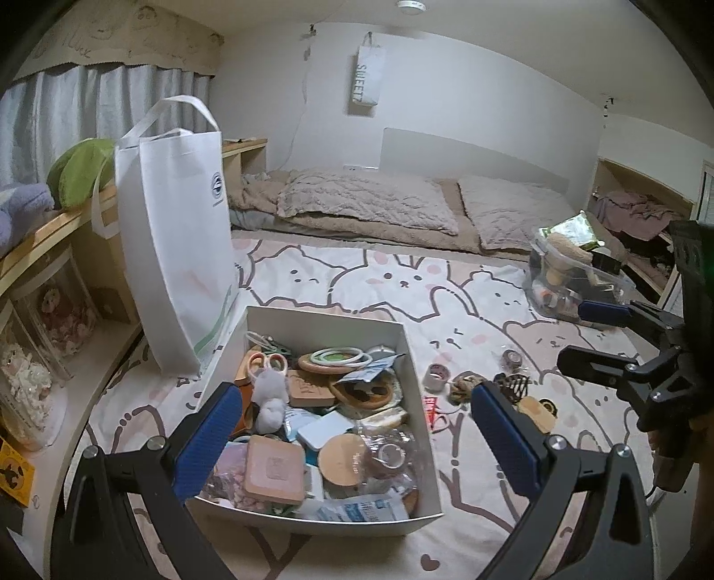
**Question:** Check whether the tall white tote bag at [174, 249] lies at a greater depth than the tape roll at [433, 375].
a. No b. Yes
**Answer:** a. No

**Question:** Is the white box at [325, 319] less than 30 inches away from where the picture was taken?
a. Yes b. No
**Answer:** a. Yes

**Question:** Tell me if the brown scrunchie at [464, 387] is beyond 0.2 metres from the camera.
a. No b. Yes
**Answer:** b. Yes

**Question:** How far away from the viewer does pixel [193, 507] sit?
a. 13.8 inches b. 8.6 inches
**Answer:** b. 8.6 inches

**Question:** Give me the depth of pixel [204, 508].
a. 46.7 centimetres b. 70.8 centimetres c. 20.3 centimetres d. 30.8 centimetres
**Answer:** c. 20.3 centimetres

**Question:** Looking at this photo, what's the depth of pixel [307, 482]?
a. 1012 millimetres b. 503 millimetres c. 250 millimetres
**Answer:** c. 250 millimetres

